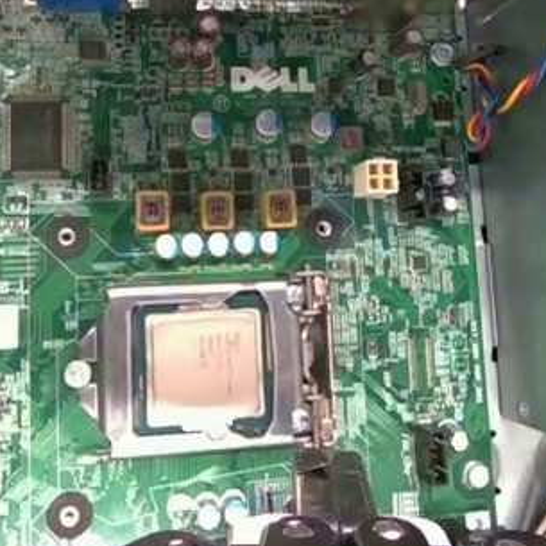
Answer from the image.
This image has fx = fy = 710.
**Is the horizontal gap from the metal-framed socket to the left edge bigger than half the image width?
(1) no
(2) yes**
(1) no

**Would the metal-framed socket mostly fit inside a crop of the image's left half?
(1) yes
(2) no**
(1) yes

